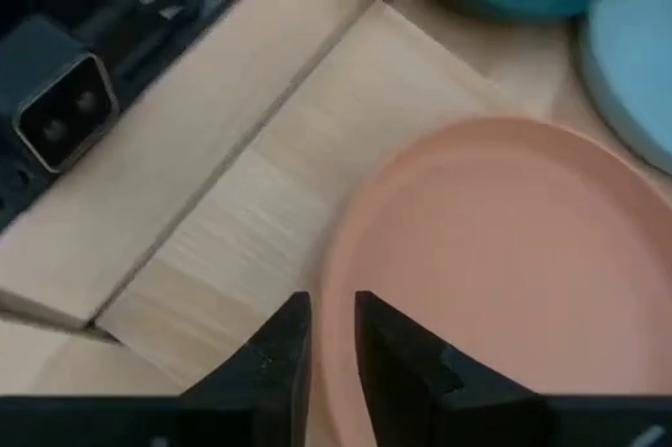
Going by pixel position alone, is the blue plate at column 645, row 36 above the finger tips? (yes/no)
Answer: Yes.
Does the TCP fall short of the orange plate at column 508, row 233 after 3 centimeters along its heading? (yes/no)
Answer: Yes.
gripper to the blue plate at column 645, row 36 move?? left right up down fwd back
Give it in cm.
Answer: right by 24.8, then up by 8.5, then forward by 24.5
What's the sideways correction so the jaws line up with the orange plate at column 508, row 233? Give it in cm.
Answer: right by 8.5
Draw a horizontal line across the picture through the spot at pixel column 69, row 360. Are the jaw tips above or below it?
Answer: Above.
